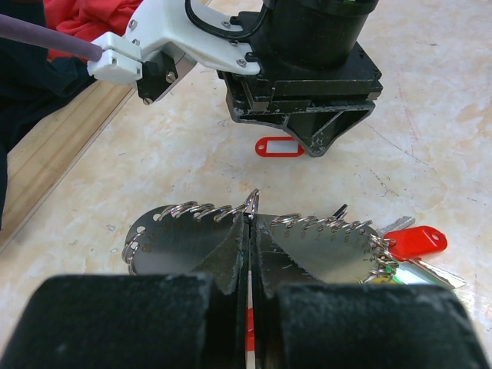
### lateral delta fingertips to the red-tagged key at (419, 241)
Something like 11.7 cm right.

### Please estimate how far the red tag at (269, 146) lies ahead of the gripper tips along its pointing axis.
13.3 cm forward.

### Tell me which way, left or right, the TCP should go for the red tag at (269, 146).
Should be right.

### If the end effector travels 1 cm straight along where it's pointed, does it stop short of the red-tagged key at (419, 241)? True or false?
true

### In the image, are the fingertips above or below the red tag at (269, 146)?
In the image, the fingertips are below the red tag at (269, 146).

